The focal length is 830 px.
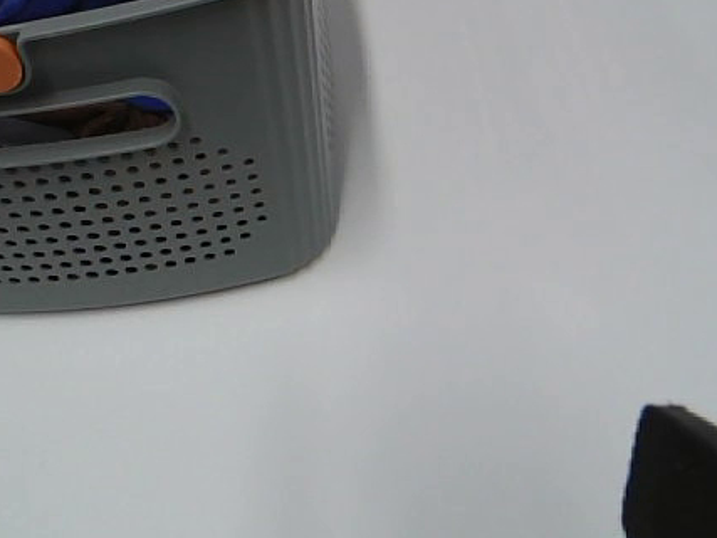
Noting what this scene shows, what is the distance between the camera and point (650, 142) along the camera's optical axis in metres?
0.503

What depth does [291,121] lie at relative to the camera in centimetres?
36.8

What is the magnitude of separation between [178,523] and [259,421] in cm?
6.0

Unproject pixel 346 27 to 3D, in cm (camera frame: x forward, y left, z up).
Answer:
(59.3, 0.9, 17.3)

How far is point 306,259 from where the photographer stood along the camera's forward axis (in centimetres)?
45.0

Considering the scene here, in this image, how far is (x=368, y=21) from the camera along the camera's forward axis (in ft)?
1.956

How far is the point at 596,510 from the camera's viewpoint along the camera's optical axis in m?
0.368

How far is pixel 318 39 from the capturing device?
37.5 cm

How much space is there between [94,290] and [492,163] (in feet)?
0.792

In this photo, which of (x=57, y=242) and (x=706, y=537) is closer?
(x=706, y=537)

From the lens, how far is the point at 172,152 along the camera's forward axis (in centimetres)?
35.9

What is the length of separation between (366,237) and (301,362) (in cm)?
8.8

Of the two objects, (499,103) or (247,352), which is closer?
(247,352)

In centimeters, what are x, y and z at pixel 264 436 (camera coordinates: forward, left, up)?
(39.7, 4.5, -8.0)

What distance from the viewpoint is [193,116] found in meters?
0.346

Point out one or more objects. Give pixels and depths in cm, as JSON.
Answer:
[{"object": "grey plastic basket", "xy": [120, 204], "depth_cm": 38.1}]

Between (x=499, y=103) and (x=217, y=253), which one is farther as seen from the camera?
(x=499, y=103)

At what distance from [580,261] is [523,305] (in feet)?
0.141
